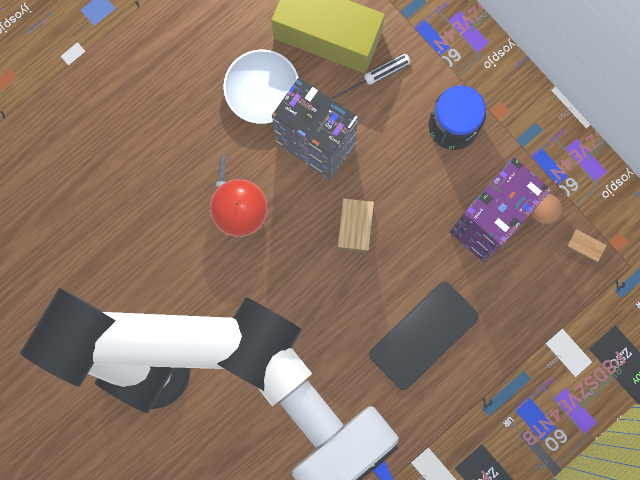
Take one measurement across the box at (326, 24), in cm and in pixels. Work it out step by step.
True size ≈ 14.6 cm
Edge pixels: (277, 6), (376, 44)
Size in pixels = √((376 − 277)² + (44 − 6)²) = 106 px
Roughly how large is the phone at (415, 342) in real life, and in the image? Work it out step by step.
True size ≈ 15.2 cm
Edge pixels: (384, 373), (462, 297)
Size in pixels = √((462 − 384)² + (373 − 297)²) = 109 px
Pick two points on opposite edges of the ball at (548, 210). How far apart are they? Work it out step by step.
True size ≈ 4.0 cm
Edge pixels: (539, 221), (558, 200)
Size in pixels = √((558 − 539)² + (221 − 200)²) = 28 px
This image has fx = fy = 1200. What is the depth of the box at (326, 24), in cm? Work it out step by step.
Distance = focal length × true size / size in pixels = 1200 × 14.6 / 106 = 165.3 cm
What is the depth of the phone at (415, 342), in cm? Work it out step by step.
Distance = focal length × true size / size in pixels = 1200 × 15.2 / 109 = 167.3 cm
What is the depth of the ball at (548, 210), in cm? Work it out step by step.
Distance = focal length × true size / size in pixels = 1200 × 4.0 / 28 = 171.4 cm
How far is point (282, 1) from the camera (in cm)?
164.8
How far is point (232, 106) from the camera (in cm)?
169.0
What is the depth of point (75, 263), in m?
1.687
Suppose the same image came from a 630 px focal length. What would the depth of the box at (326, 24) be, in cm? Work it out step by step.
Distance = focal length × true size / size in pixels = 630 × 14.6 / 106 = 86.8 cm
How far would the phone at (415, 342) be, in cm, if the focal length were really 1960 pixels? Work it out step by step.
Distance = focal length × true size / size in pixels = 1960 × 15.2 / 109 = 273.3 cm
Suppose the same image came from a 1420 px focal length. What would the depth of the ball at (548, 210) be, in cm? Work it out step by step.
Distance = focal length × true size / size in pixels = 1420 × 4.0 / 28 = 202.9 cm
